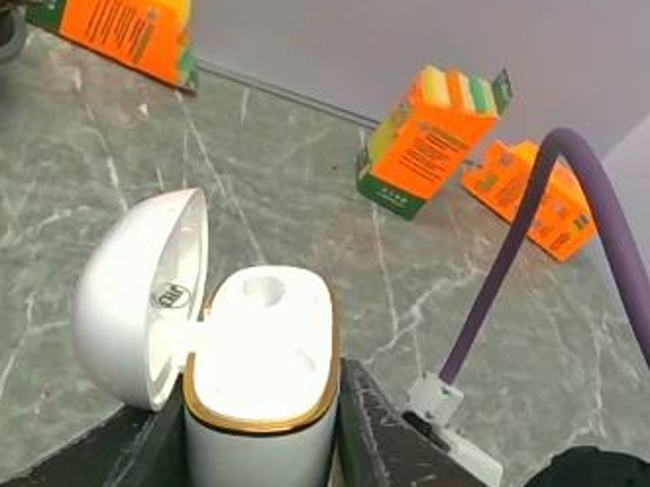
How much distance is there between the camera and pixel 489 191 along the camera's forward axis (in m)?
0.908

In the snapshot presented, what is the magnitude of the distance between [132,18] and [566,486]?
1.838ft

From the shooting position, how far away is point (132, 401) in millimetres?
109

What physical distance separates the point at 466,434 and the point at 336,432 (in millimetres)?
508

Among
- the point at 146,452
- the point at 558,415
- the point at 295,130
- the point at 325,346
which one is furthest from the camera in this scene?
the point at 295,130

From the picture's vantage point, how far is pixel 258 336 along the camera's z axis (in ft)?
0.404

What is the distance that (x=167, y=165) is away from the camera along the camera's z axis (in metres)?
0.628

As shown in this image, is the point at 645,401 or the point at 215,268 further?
the point at 645,401

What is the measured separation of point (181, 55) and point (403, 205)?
25.8 cm

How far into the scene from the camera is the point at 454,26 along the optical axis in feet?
2.772

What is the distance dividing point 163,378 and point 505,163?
81.1cm

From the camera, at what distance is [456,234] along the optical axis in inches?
32.53

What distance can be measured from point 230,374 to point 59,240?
0.423 meters

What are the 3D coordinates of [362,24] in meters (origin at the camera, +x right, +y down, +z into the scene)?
(0.039, -0.228, 0.816)

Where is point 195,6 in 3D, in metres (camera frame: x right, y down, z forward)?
(-0.127, -0.231, 0.760)

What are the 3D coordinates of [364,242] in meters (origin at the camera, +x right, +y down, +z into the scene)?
(0.036, 0.000, 0.715)

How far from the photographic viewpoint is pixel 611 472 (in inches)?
9.02

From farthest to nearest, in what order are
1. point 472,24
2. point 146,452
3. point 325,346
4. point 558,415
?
point 472,24 → point 558,415 → point 325,346 → point 146,452

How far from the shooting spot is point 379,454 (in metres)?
0.094

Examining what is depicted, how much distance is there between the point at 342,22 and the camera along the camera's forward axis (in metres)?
0.811

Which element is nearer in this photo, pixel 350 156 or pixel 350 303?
pixel 350 303

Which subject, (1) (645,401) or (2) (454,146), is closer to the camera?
(2) (454,146)

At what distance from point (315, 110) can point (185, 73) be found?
0.176 meters
